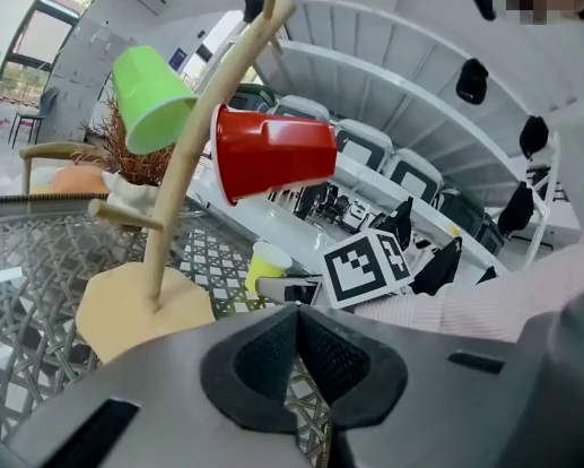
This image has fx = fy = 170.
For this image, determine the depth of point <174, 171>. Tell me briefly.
4.1 inches from the camera.
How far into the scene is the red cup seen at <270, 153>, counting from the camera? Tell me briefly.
Looks like 3.8 inches.
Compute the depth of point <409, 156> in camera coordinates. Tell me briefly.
Close to 25.2 inches.
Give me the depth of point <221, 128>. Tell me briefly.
3.4 inches.
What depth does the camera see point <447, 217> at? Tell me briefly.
About 24.2 inches from the camera.
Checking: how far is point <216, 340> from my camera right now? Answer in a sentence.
That's 2.6 inches.
